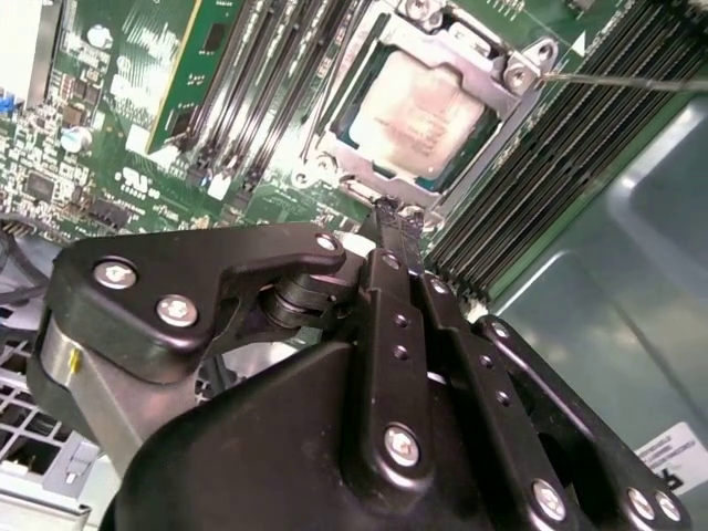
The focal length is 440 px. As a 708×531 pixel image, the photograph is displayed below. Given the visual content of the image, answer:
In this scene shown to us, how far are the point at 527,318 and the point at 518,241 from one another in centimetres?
3.6

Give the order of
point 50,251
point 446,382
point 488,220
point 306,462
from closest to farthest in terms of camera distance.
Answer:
point 306,462 < point 446,382 < point 488,220 < point 50,251

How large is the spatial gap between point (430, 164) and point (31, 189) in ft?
0.599

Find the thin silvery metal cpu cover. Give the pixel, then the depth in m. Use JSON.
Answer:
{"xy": [470, 45], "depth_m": 0.160}

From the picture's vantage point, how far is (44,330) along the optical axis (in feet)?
0.244

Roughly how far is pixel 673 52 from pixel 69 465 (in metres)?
0.312

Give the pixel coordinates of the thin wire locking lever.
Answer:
(631, 81)

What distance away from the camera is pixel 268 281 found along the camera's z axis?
0.333ft

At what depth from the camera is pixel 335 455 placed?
64 mm

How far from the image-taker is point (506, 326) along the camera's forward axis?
0.123 m

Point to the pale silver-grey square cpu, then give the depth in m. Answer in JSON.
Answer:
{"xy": [426, 105], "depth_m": 0.171}

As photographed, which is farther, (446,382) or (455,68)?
(455,68)

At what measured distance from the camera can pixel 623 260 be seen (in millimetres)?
173

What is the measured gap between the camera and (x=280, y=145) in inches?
7.31

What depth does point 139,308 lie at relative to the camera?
2.64 inches

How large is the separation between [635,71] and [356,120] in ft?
0.355

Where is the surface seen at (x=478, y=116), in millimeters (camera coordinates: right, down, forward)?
(50, -58, 174)

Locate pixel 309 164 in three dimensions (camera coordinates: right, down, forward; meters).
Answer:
(-0.018, -0.042, 0.187)

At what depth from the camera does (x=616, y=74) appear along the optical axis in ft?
0.548

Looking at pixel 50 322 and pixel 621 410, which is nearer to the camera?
pixel 50 322
